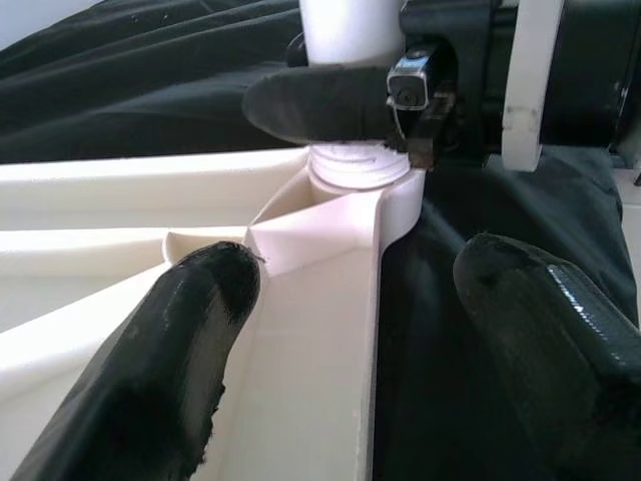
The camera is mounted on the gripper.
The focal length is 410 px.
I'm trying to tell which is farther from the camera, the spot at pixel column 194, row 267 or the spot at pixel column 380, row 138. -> the spot at pixel column 380, row 138
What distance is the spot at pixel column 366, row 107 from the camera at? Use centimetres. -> roughly 13.3cm
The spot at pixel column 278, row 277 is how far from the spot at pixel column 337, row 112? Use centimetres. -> roughly 7.6cm
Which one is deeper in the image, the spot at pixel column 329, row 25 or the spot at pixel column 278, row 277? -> the spot at pixel column 278, row 277
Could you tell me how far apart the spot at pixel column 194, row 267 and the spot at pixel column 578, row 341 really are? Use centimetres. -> roughly 6.6cm
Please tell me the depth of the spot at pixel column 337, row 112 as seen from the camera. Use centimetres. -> roughly 14.0cm
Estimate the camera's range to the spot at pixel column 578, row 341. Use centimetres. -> roughly 6.1cm
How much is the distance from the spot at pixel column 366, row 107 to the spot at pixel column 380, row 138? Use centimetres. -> roughly 1.2cm
